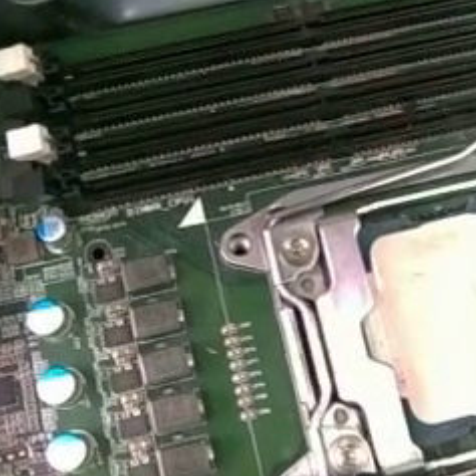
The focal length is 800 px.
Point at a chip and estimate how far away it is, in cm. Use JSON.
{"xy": [155, 318], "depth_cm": 17.4}
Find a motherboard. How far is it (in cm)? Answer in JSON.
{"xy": [97, 338], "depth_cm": 17.9}
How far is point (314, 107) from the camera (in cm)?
19.4
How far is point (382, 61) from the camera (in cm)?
19.8
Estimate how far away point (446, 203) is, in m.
0.190
